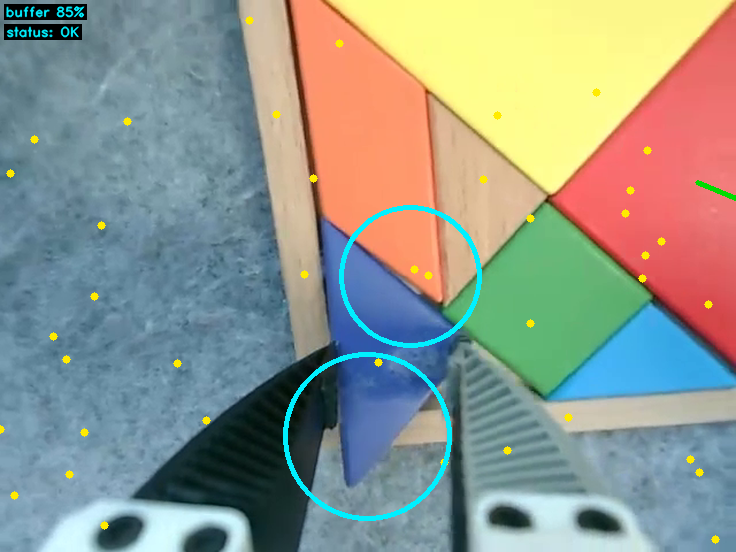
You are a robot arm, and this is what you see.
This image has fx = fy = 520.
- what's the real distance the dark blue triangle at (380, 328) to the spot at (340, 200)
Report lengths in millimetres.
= 33
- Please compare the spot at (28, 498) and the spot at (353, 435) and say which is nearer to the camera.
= spot at (353, 435)
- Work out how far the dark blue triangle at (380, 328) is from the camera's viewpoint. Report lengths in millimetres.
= 128
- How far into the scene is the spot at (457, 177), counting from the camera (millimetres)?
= 121
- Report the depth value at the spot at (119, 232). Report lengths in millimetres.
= 129
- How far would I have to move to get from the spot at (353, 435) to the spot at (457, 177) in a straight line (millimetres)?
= 70
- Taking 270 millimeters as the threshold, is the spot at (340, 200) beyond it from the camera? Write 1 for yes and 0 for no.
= 0
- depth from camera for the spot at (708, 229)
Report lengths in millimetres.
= 118
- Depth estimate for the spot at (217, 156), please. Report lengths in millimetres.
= 122
